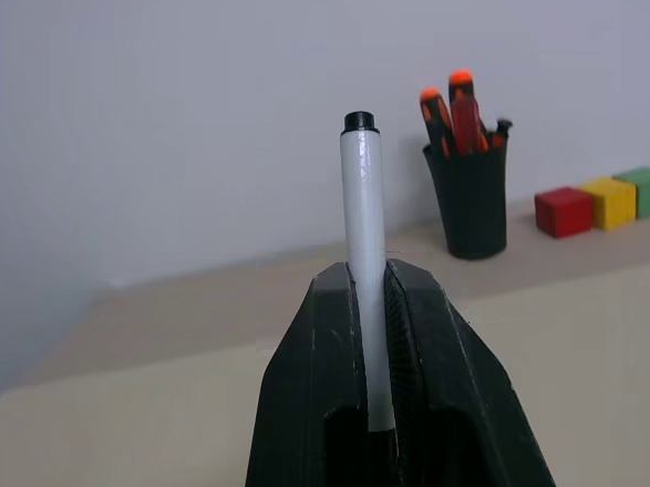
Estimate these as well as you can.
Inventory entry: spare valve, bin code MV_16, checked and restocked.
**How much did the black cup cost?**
I can't tell the cup's price from the photo.

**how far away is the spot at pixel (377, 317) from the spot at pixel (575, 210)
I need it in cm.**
45 centimeters

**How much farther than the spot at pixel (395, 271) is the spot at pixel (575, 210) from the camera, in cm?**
37 centimeters

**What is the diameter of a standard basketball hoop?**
About 46 cm (18 inches)

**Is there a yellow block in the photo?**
Yes, there is a yellow block on the right side.

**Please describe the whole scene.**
A dark gripper holds a white, pen-like object with a black end above a pale table. Behind it, a black cup holds several tools with orange, red and black handles, and red, yellow and green blocks sit in a row to its right. A plain, pale wall fills the background.

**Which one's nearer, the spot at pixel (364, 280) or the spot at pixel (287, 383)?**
the spot at pixel (287, 383)

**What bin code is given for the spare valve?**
MV_16

